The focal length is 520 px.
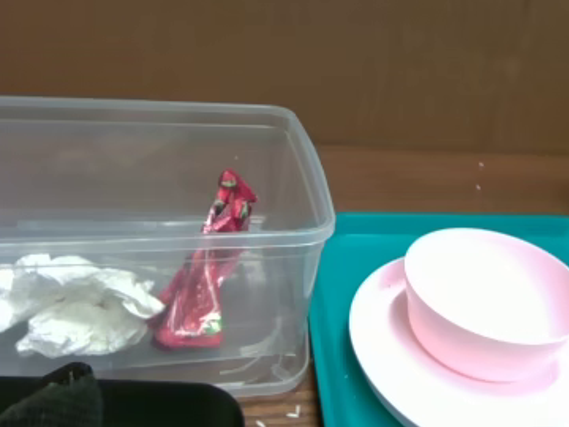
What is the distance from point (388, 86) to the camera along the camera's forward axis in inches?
23.41

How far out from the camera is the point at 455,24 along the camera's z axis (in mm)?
559

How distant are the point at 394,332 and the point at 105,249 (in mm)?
183

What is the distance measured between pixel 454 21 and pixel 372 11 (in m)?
0.095

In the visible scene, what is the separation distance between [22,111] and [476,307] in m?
0.351

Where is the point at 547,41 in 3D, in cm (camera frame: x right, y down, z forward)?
(31.1, -20.3, 57.1)

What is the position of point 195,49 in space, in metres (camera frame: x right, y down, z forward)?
(-0.095, -0.177, 0.571)

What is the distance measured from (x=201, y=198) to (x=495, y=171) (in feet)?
1.186

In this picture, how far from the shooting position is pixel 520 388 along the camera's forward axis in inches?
11.76

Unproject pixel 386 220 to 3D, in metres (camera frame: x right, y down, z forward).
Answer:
(0.091, 0.006, 0.450)

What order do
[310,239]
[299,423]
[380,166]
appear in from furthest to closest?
[380,166] > [299,423] > [310,239]

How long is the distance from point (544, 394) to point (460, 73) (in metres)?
0.407

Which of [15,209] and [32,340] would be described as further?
[15,209]

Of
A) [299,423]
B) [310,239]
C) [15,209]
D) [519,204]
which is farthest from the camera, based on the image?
[519,204]

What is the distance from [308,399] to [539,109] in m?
0.503

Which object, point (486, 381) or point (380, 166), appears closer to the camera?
point (486, 381)

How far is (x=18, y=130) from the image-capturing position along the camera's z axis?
0.393 metres

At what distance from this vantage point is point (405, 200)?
0.520 meters

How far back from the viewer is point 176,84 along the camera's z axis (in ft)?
1.937

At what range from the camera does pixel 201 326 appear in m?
0.298

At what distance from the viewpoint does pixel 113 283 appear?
0.938 feet

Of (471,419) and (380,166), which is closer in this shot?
(471,419)

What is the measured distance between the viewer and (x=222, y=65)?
1.900 ft
